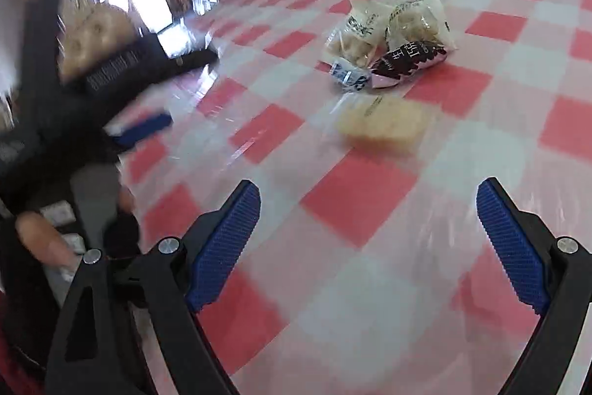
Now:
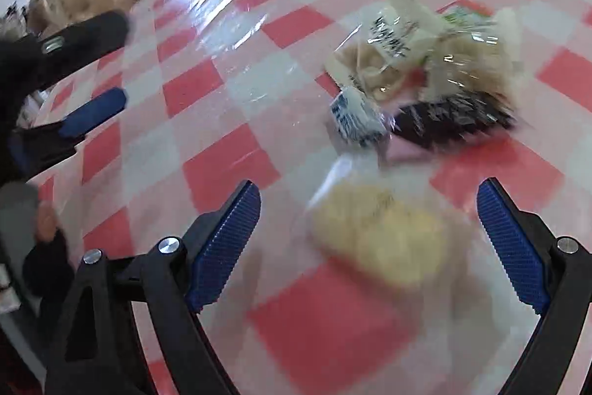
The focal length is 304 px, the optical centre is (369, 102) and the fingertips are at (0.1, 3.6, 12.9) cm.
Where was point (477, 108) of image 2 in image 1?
[421, 46]
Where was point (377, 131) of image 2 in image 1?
[364, 76]
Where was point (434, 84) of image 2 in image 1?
[393, 43]
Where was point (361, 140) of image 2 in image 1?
[355, 84]
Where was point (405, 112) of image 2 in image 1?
[378, 61]
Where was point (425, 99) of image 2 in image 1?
[389, 52]
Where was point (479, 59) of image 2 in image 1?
[417, 20]
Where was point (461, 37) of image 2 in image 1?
[404, 11]
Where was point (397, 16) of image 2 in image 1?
[362, 14]
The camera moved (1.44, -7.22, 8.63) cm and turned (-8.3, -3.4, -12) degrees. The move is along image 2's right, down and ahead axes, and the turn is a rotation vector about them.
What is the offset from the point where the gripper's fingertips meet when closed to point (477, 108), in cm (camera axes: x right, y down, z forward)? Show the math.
Match in image 1: (421, 46)
Lens distortion: small
With the camera's turn undone = (421, 46) rotated by (8.3, 3.4, 12) degrees = (458, 13)
Disparity in y = 13 - 108 = -95 px
Pixels from centre = 13 - 102 = -89 px
Depth = (focal length * move down - pixels from centre * move ahead) / disparity = (304 * (-7.22) - (-89) * 8.63) / (-95) = (-2194.88 - (-768.07)) / (-95) = -1426.81 / (-95) = 15.0 cm
Right of the camera: about 5.5 cm
Down from the camera: about 0.3 cm
From the fingertips = (right, down, depth) - fingertips = (5.5, 0.3, 15.0) - (0.1, 3.6, 12.9) = (5.4, -3.3, 2.1) cm
Between the fingers? no
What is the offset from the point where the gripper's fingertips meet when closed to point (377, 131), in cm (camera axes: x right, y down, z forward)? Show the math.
Match in image 1: (364, 76)
Lens distortion: small
With the camera's turn undone = (364, 76) rotated by (8.3, 3.4, 12) degrees = (392, 32)
Disparity in y = 32 - 131 = -99 px
Pixels from centre = 32 - 102 = -70 px
Depth = (focal length * move down - pixels from centre * move ahead) / disparity = (304 * (-7.22) - (-70) * 8.63) / (-99) = (-2194.88 - (-604.1)) / (-99) = -1590.78 / (-99) = 16.1 cm
Right of the camera = (x - centre x) * depth / focal length = (377 - 369) * 16.1 / 304 = 0.4 cm
Down from the camera = (y - centre y) * depth / focal length = (131 - 102) * 16.1 / 304 = 1.5 cm
From the fingertips = (right, down, depth) - fingertips = (0.4, 1.5, 16.1) - (0.1, 3.6, 12.9) = (0.3, -2.1, 3.2) cm
Between the fingers? no
